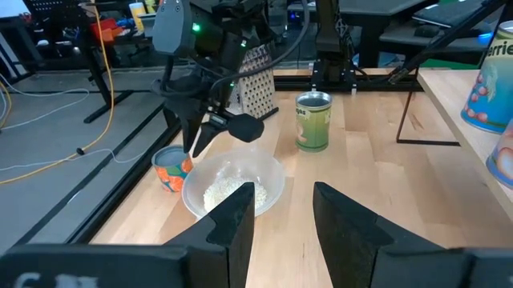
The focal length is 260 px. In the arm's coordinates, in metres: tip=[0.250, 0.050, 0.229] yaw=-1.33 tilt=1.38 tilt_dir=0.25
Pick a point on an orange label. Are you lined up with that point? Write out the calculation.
Orange label: pixel (170, 169)
Where the gripper would land if lowered straight down: below the picture
Offset right in the picture ≈ -0.171 m
Offset up in the picture ≈ 0.267 m
Picture right, in the arm's axes = (cos(yaw), sin(yaw)) = (cos(-1.33), sin(-1.33)) = (0.238, -0.971)
Picture up, in the arm's axes = (-sin(yaw), cos(yaw)) = (0.971, 0.238)
Move = offset right × picture right + offset up × picture up = -0.171 × (0.238, -0.971) + 0.267 × (0.971, 0.238) = (0.219, 0.230) m
Goal = tip + move = (0.250, 0.050) + (0.219, 0.230) = (0.469, 0.280) m
Distance to move = √(0.219² + 0.230²) = 0.318 m
Lined up (within 0.02 m)? 0.318 ≥ 0.02, so no
